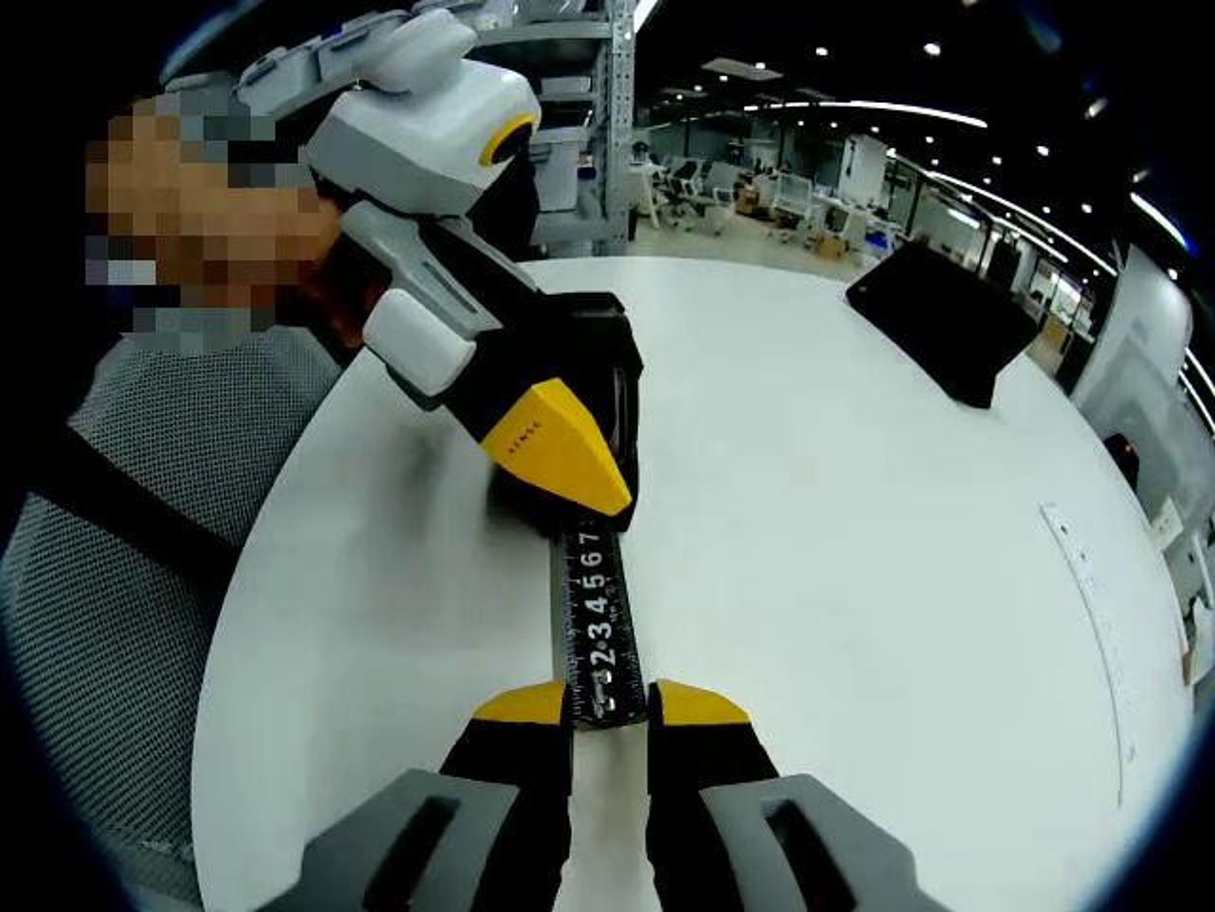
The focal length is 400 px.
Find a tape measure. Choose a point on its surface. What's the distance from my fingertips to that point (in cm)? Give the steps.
Where the fingertips would meet: pixel (624, 667), depth ≈ 12.5 cm
Tape measure: pixel (589, 593), depth ≈ 13.1 cm
Forward = object depth - fingertip depth = 13.1 - 12.5 = 0.6 cm
Right of the fingertips ≈ -1.2 cm
Down from the fingertips ≈ -2.5 cm
Total distance = sqrt(forward^2 + right^2 + down^2) = sqrt(0.6^2 + (-1.2)^2 + (-2.5)^2) = 2.8 cm
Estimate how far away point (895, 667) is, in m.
0.130
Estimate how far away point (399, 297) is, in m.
0.104
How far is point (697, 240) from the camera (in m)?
3.055
